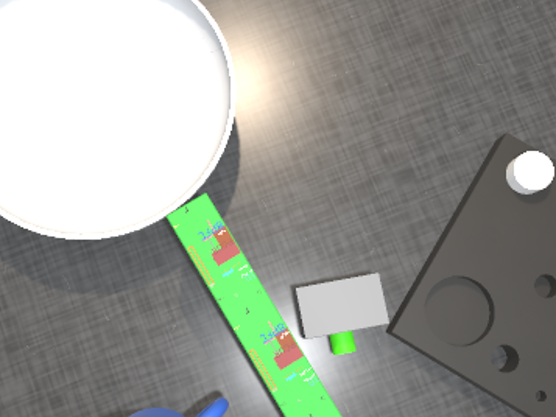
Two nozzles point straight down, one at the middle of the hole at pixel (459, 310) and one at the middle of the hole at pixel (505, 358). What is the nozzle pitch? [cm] 4.8 centimetres.
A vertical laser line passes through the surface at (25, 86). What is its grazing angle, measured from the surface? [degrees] 61°.
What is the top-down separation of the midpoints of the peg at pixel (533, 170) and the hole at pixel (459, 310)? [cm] 12.0 centimetres.
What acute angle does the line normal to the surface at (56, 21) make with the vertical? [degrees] 36°.
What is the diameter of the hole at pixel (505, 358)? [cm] 2.1 centimetres.
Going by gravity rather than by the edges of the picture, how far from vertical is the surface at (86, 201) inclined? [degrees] 60°.
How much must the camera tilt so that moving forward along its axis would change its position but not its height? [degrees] 78°.
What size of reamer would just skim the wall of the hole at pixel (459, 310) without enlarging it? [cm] 5.3 centimetres.
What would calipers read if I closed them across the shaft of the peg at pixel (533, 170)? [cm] 3.0 centimetres.
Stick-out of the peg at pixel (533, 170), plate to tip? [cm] 1.3 centimetres.
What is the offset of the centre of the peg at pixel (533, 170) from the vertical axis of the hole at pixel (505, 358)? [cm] 14.3 centimetres.
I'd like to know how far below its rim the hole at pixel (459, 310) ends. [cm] 0.9 centimetres.
